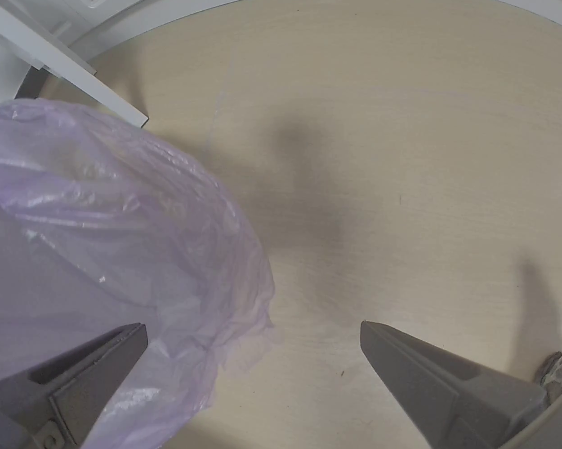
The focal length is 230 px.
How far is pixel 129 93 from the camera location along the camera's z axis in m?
0.372

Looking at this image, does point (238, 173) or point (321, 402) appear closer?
point (321, 402)

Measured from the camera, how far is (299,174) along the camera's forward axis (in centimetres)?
26.0

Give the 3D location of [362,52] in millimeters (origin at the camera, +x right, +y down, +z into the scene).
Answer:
(118, -231, 266)

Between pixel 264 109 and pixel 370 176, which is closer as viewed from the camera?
pixel 370 176

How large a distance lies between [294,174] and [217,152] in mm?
111

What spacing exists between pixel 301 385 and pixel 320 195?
20.5 cm

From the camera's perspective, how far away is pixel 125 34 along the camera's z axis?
0.407 m

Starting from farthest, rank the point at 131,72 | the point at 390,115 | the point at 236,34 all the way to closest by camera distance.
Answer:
the point at 131,72 > the point at 236,34 > the point at 390,115

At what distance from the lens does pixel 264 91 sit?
0.956 ft

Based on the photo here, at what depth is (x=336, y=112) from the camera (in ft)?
0.859

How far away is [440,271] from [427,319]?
0.158 feet

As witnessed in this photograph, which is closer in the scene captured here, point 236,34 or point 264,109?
point 264,109

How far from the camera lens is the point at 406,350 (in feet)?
0.228

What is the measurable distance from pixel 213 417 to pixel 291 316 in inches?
6.70

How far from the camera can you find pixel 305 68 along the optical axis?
0.282 metres

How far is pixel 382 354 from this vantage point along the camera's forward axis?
0.082 meters

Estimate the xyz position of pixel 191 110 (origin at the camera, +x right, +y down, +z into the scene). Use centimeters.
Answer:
(-13.5, -17.7, 31.8)

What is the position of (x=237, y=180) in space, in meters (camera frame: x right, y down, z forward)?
(-0.053, -0.054, 0.279)

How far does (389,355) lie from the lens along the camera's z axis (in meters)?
0.078

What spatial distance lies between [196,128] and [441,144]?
318mm

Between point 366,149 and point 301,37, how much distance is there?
213 millimetres

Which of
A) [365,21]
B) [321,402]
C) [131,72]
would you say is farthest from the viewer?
[131,72]
